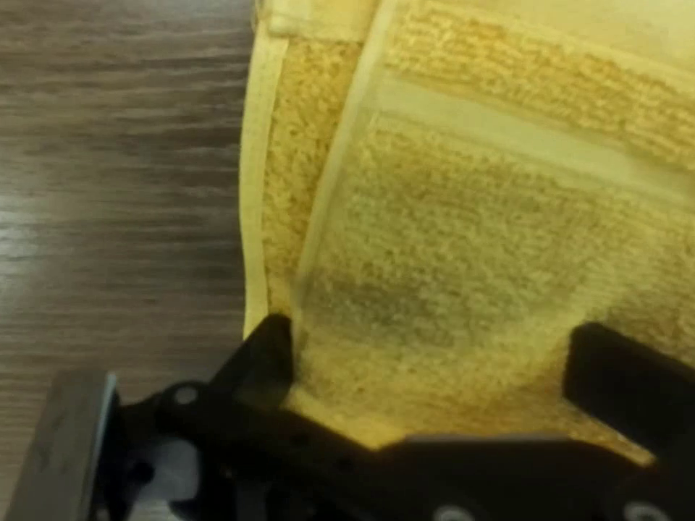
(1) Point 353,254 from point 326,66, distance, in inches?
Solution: Best guess: 1.9 inches.
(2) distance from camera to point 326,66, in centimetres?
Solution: Somewhere near 12.9 centimetres.
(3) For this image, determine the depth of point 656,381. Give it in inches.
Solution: Its depth is about 4.6 inches.
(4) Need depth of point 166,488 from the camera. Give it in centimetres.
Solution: Roughly 10.1 centimetres.
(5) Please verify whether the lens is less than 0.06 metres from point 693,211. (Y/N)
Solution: N.
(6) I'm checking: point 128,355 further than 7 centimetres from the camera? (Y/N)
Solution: Y.
